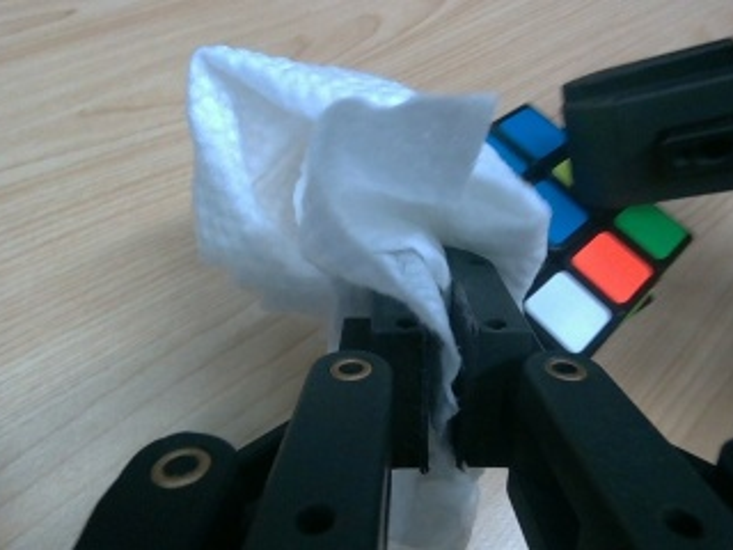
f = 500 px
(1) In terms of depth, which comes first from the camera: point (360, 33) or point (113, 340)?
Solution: point (113, 340)
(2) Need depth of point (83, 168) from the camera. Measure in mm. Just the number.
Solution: 169
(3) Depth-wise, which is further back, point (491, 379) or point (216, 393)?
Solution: point (216, 393)
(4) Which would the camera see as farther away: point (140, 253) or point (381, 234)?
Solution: point (140, 253)
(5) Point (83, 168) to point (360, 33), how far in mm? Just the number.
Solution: 136
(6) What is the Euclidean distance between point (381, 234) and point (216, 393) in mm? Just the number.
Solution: 81
